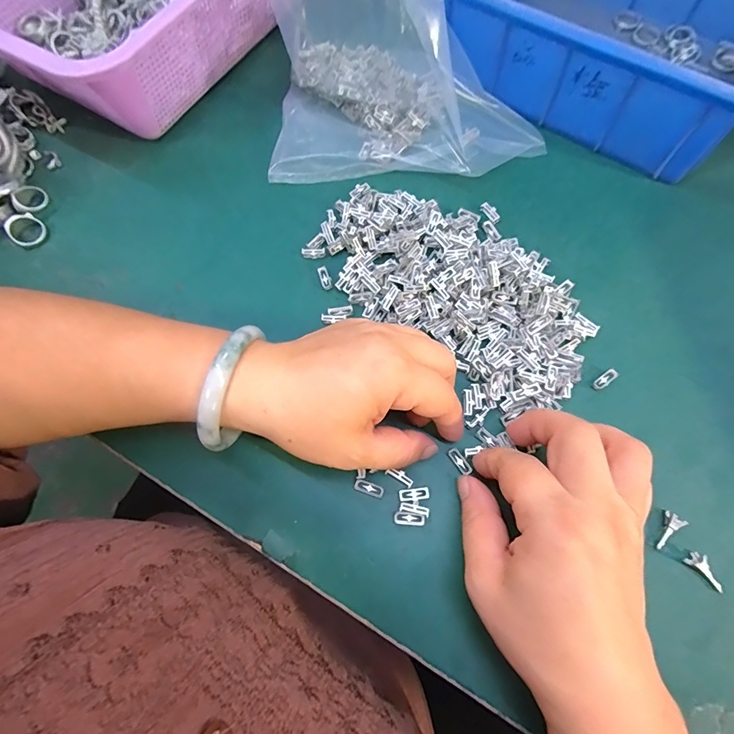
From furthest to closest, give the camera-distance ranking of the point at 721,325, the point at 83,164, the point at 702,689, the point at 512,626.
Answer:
the point at 83,164, the point at 721,325, the point at 702,689, the point at 512,626

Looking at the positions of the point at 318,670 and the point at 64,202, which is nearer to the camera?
the point at 318,670

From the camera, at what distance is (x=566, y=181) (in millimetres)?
310

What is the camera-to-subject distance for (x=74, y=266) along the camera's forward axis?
0.29 metres

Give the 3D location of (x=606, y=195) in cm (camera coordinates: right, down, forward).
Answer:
(17.8, -12.8, 30.5)

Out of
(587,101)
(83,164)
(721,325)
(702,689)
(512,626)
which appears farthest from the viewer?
(83,164)

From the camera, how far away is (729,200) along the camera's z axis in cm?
29.6

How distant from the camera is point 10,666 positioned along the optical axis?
5.49 inches

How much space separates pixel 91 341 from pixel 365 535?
173 millimetres

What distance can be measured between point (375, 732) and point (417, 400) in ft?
0.50

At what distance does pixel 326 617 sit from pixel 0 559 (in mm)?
177

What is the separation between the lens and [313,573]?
222 mm

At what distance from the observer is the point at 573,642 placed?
15.7 cm

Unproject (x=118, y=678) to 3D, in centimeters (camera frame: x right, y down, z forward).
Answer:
(-9.2, 11.6, 15.2)

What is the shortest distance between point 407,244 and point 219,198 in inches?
5.78

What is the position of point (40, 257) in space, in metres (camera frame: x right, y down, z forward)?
(-0.237, -0.079, 0.297)

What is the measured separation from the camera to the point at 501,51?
0.985 ft

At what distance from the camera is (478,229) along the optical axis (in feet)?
0.94

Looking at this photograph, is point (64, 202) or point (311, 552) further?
point (64, 202)

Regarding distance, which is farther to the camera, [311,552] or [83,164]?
[83,164]

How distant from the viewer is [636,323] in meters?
0.27

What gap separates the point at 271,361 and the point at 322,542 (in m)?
0.10

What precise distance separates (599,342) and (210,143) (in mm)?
325
